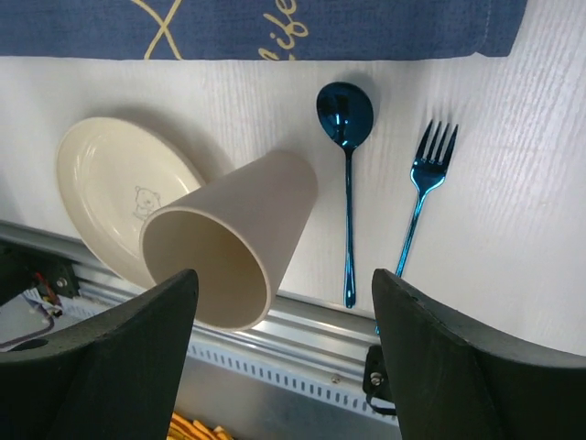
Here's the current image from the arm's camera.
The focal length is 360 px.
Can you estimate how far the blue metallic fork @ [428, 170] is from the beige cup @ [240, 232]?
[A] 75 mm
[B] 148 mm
[B] 148 mm
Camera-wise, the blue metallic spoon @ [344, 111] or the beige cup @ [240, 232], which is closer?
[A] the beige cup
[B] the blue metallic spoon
[A] the beige cup
